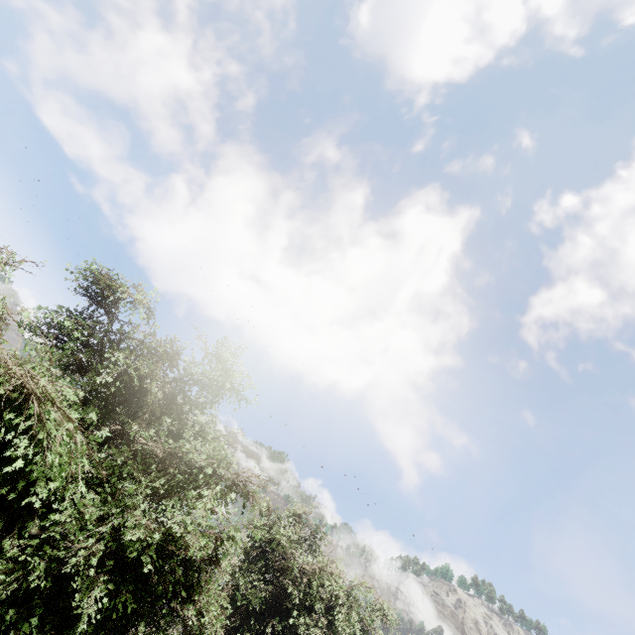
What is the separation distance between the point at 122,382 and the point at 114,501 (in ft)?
5.70

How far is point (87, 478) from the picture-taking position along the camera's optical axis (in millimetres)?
4664

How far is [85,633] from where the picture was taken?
4.06 m

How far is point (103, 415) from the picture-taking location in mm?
5016

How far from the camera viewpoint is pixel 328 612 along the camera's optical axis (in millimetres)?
9062

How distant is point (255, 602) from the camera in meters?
8.32

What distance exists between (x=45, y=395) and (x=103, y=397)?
2499mm

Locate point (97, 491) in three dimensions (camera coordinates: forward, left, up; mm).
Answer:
(4863, 3366, -2667)

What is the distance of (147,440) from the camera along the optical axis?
490 centimetres

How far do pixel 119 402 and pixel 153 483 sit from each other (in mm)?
1576

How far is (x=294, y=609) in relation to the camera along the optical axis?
27.8 feet

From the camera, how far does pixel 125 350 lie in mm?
5203

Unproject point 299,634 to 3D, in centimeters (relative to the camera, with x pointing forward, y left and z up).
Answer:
(812, 47, -811)

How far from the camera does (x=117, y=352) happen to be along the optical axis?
4.90 metres

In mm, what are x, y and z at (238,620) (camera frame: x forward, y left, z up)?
(8719, 2166, -8324)
